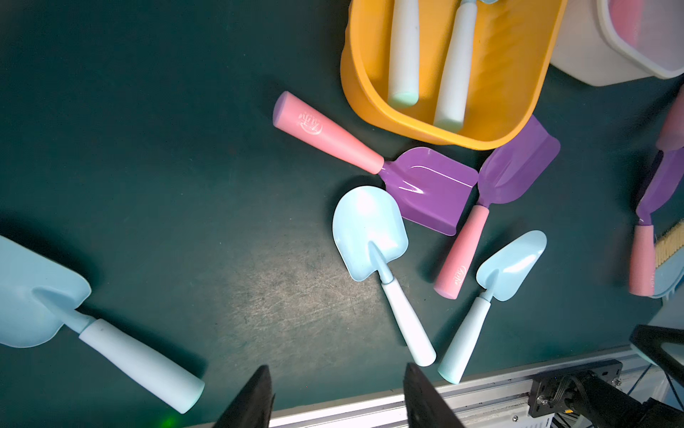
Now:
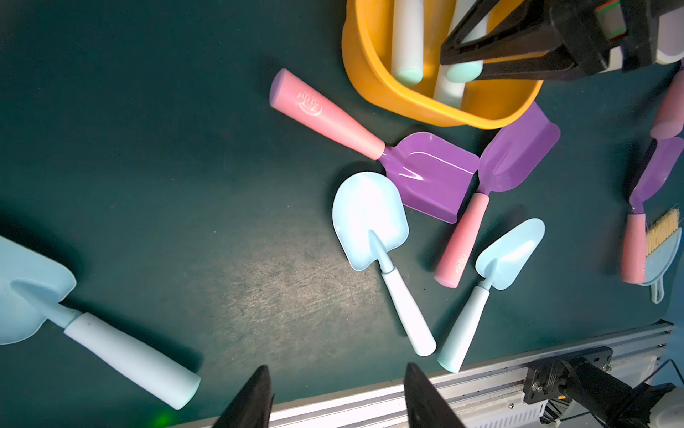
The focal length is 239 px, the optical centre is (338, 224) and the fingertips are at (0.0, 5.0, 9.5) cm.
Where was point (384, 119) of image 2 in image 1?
[383, 136]
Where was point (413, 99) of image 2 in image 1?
[408, 121]
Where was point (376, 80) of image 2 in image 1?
[371, 105]
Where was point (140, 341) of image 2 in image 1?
[148, 347]
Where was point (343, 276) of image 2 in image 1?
[344, 286]
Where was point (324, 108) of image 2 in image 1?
[324, 127]
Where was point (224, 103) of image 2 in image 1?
[230, 122]
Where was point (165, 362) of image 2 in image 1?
[172, 367]
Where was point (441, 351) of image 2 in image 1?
[442, 361]
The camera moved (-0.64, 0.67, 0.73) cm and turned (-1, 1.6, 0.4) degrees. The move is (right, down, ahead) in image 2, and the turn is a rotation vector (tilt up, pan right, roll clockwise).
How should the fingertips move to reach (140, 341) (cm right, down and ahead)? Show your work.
Same point in image 1: (148, 347)
Lens distortion: small
With the camera's turn undone = (148, 347) rotated by (1, -1.6, -0.4) degrees = (140, 346)
Shift in y = 346 - 341 = 5 px, too small to triangulate
Depth by eye ~ 19.7 cm
Right of the camera ~ -16.4 cm
Down from the camera ~ 9.0 cm
Offset = (right, down, depth) - fingertips = (-16.4, 9.0, 19.7) - (0.0, 5.0, 9.5) = (-16.4, 4.0, 10.2) cm
Between the fingers? no
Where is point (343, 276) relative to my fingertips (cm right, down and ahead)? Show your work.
Same point in image 1: (344, 286)
Lens distortion: small
With the camera's turn undone = (344, 286) rotated by (1, -1.6, -0.4) degrees = (338, 282)
Shift in y = 282 - 276 = 6 px, too small to triangulate
Depth by eye ~ 24.9 cm
Right of the camera ~ 0.5 cm
Down from the camera ~ 5.0 cm
Offset = (right, down, depth) - fingertips = (0.5, 5.0, 24.9) - (0.0, 5.0, 9.5) = (0.5, 0.0, 15.4) cm
Between the fingers? no
